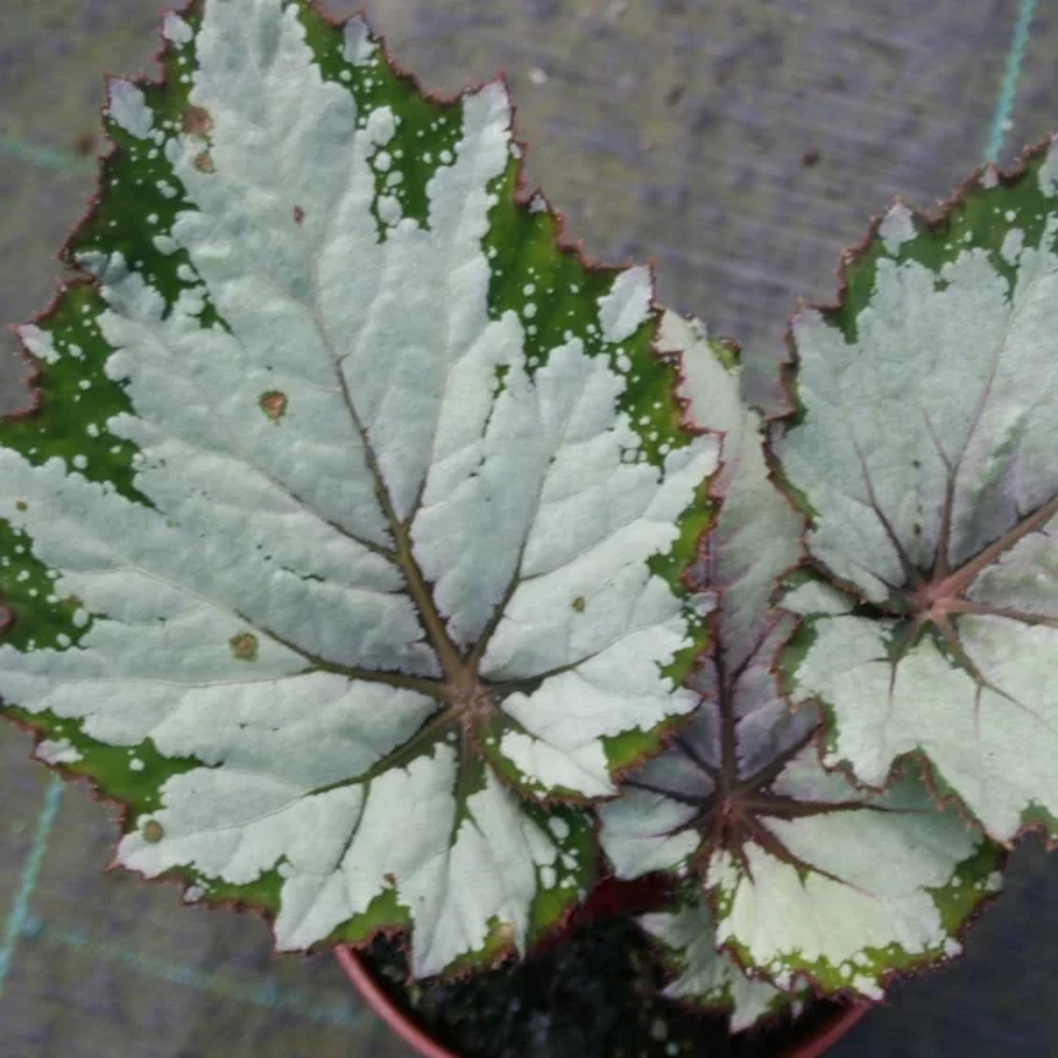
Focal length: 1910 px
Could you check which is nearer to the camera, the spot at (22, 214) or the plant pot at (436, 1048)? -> plant pot at (436, 1048)
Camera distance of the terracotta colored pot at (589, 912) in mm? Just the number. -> 430
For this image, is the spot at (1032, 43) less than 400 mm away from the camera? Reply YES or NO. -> NO
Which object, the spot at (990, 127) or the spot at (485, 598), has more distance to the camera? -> spot at (990, 127)
